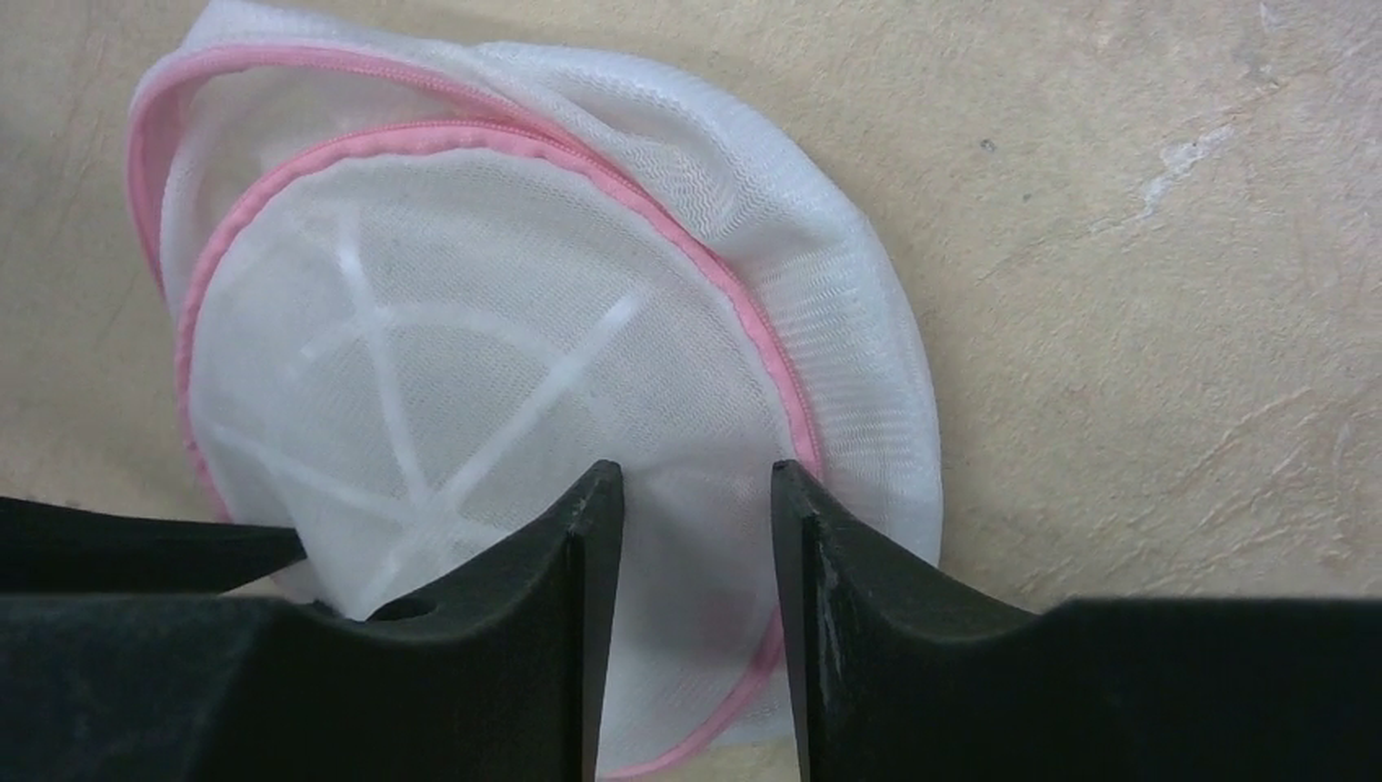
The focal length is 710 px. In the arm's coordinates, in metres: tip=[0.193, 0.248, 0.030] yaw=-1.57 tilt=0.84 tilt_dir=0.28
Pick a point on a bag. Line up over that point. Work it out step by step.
Bag: at (515, 269)
Going straight down, the gripper lands at: (696, 474)
Error right in the picture ≈ -0.034 m
Error up in the picture ≈ 0.043 m
Picture right, in the arm's axes = (cos(yaw), sin(yaw)) = (cos(-1.57), sin(-1.57)) = (0.001, -1.000)
Picture up, in the arm's axes = (-sin(yaw), cos(yaw)) = (1.000, 0.001)
Move = error right * picture right + error up * picture up = -0.034 * (0.001, -1.000) + 0.043 * (1.000, 0.001) = (0.043, 0.034) m
Goal = tip + move = (0.193, 0.248) + (0.043, 0.034) = (0.236, 0.282) m
Length of the move = sqrt(0.043^2 + 0.034^2) = 0.055 m
Already lined up (within 0.02 m)? 0.055 >= 0.02, so no
